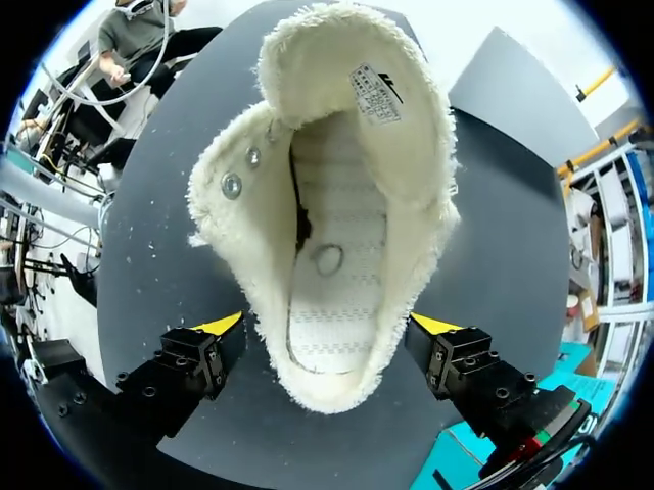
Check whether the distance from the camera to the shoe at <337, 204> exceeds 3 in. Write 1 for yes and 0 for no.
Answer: 1
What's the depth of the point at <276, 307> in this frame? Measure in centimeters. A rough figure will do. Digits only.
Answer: 11
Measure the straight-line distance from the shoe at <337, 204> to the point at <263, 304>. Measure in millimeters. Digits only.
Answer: 98
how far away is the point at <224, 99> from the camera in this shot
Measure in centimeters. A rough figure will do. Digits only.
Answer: 18
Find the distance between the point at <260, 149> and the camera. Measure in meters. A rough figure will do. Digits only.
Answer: 0.09
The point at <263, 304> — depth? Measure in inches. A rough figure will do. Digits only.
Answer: 4
